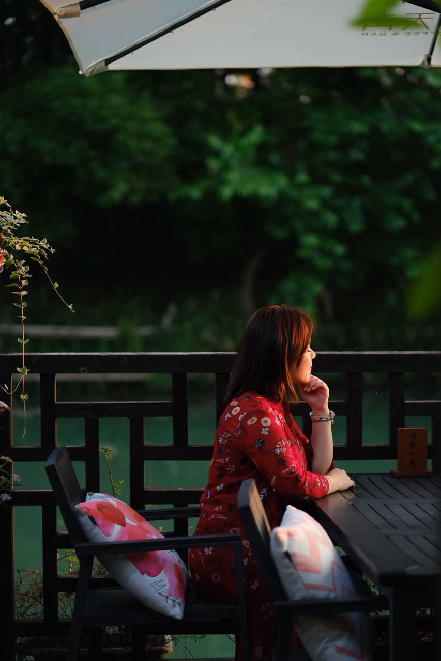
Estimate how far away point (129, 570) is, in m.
6.575
